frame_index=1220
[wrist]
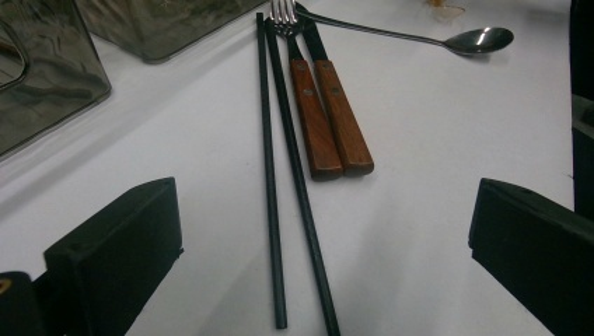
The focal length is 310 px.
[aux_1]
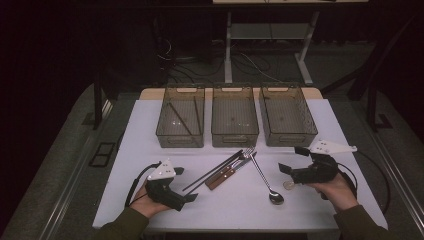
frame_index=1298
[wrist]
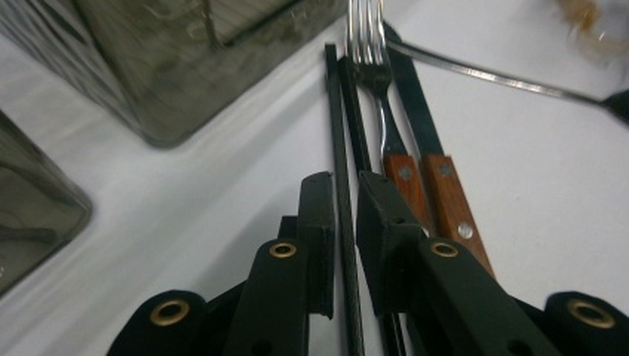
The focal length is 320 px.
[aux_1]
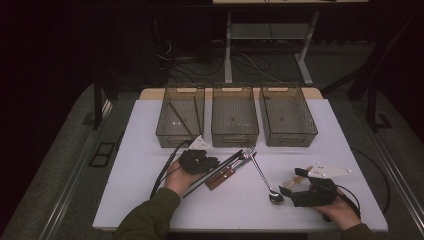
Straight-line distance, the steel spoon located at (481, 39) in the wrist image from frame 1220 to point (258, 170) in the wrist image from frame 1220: 22.6 cm.
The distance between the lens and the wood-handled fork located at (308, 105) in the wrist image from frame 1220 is 18.2 cm.
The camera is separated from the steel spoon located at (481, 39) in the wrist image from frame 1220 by 25.4 cm.
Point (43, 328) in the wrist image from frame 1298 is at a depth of 10.0 cm.
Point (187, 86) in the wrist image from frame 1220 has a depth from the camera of 19.8 cm.
